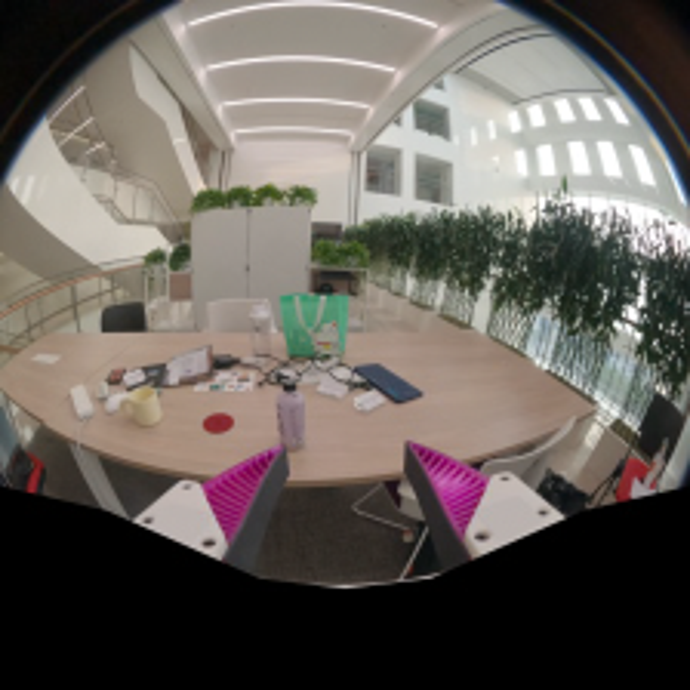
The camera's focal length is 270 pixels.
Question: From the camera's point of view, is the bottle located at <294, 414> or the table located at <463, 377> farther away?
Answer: table

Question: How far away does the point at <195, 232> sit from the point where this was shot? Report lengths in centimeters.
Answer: 274.9

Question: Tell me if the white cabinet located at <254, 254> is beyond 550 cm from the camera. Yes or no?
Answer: No

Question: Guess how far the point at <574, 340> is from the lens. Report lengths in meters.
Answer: 1.720

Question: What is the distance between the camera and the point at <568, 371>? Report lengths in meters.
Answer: 1.793

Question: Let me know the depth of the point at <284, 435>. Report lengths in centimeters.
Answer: 58.6

